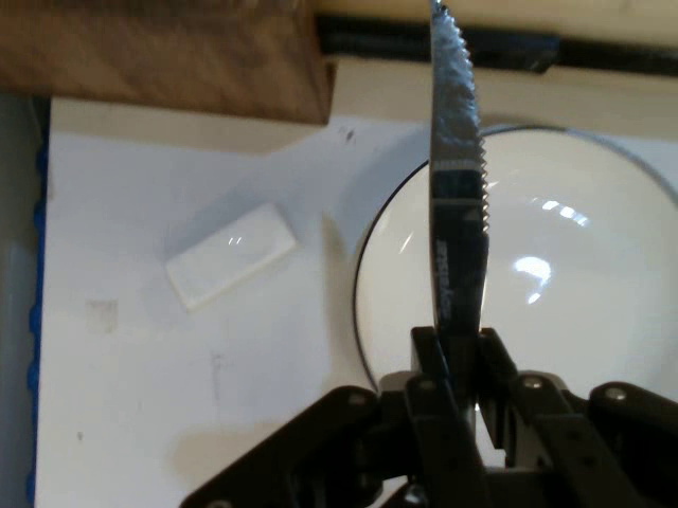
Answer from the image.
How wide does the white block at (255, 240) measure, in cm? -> The white block at (255, 240): about 3.0 cm.
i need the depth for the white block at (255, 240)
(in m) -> It's roughly 0.368 m from the lens.
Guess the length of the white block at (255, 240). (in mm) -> Somewhere around 75 mm.
